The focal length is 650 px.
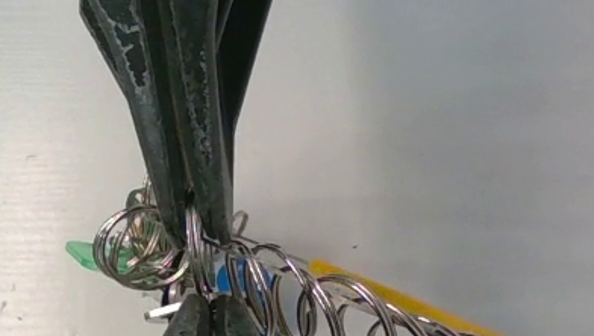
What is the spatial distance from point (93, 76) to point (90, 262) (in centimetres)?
10.1

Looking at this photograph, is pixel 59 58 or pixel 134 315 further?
pixel 59 58

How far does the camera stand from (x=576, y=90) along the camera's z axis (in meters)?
0.339

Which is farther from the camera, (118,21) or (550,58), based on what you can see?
(550,58)

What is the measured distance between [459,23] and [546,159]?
0.269 ft

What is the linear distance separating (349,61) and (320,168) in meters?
0.060

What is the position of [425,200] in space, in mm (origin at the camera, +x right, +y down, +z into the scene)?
(59, 16, 314)

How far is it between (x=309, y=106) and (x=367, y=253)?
7.9 centimetres

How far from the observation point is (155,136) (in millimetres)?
125

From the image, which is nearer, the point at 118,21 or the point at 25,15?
the point at 118,21

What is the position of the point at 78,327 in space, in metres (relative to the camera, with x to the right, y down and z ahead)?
(-0.100, 0.073, 0.284)

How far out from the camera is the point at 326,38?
0.345 metres

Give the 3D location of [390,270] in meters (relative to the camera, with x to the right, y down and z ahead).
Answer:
(0.042, 0.047, 0.300)

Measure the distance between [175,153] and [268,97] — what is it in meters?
0.208

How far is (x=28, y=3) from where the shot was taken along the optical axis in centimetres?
34.8

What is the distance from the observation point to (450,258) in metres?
0.303

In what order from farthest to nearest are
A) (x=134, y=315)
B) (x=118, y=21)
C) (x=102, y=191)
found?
(x=102, y=191) → (x=134, y=315) → (x=118, y=21)

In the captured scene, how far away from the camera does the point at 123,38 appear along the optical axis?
0.120m

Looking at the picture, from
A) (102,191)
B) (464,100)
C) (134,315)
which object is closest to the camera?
(134,315)

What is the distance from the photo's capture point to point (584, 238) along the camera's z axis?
310 mm

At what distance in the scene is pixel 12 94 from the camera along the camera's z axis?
1.075ft

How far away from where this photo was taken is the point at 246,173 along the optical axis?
31.6cm

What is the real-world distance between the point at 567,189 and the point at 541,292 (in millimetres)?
52
